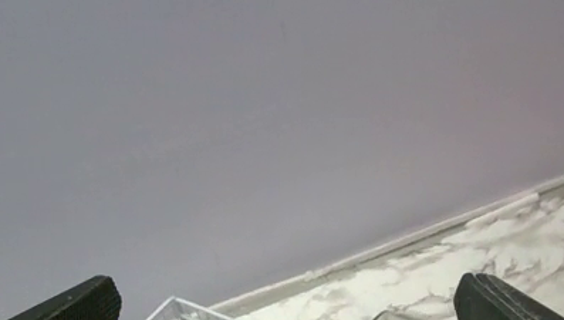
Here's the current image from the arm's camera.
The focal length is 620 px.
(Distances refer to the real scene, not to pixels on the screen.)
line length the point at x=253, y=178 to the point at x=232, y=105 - 3.7 inches
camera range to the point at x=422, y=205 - 32.5 inches
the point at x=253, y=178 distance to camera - 28.5 inches
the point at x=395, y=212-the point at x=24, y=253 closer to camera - the point at x=24, y=253
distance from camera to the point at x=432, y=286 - 29.0 inches
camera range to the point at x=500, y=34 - 29.5 inches
